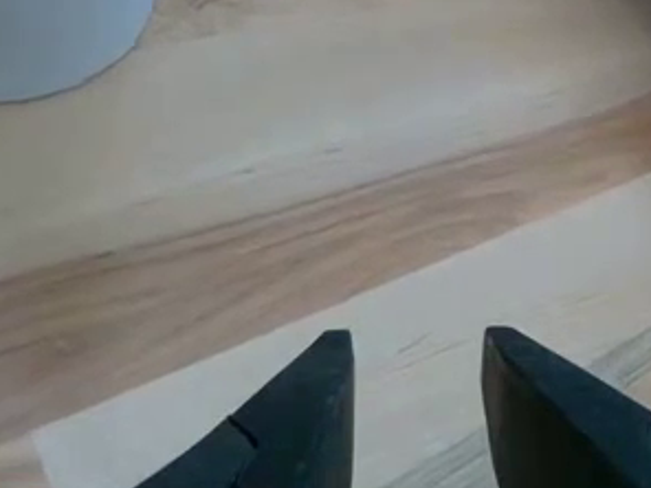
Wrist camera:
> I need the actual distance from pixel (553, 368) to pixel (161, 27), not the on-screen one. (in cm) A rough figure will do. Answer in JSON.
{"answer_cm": 15}
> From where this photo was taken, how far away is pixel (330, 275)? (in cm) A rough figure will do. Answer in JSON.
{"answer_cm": 18}
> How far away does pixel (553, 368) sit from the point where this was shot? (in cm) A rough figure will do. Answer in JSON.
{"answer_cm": 9}
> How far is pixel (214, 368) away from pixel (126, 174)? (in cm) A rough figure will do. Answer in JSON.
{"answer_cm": 5}
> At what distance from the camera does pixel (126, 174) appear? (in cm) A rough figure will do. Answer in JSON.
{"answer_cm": 17}
